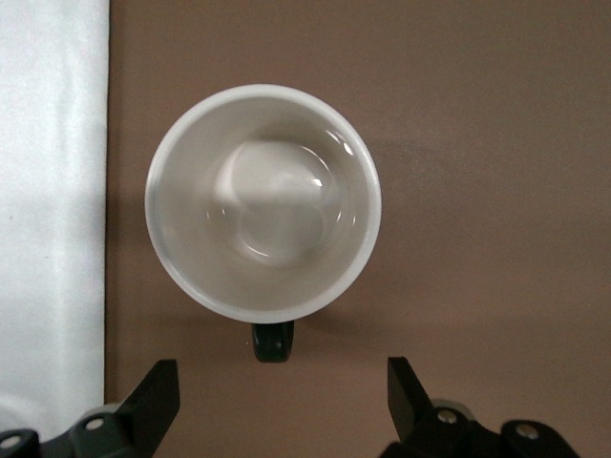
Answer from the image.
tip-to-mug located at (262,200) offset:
2 cm to the left, 7 cm up and 8 cm forward
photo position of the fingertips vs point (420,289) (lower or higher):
lower
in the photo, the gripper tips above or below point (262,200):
below
